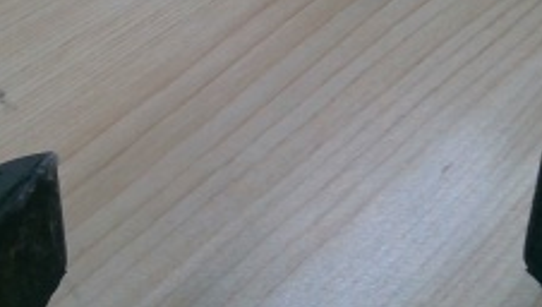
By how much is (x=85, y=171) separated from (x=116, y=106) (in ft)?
0.080

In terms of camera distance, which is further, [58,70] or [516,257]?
[58,70]

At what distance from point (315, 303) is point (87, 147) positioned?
0.083 meters

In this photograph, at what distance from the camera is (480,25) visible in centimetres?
16.6

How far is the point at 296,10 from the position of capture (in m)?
0.178

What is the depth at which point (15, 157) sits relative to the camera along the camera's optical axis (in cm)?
15.9

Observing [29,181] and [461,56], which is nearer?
[29,181]

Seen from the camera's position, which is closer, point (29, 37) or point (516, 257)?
point (516, 257)

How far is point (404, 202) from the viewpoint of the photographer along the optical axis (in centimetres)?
13.8

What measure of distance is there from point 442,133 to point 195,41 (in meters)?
0.085

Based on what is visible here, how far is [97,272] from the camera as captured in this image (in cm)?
13.6

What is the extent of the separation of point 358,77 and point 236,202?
0.054 m

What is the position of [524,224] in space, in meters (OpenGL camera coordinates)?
(0.062, -0.017, -0.132)

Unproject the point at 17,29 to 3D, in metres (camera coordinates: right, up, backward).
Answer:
(-0.096, 0.047, -0.189)

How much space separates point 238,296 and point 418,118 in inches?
2.78

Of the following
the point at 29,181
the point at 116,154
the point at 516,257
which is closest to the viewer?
the point at 29,181

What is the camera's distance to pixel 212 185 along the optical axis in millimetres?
146

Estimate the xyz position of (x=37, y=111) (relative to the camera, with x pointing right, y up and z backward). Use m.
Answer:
(-0.078, 0.014, -0.167)

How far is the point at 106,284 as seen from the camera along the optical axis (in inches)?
5.27

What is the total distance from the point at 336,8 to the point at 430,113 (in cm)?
5.1

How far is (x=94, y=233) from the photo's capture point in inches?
5.59

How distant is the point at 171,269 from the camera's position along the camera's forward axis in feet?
0.441

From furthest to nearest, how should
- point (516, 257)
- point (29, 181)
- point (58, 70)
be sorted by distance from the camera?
point (58, 70), point (516, 257), point (29, 181)
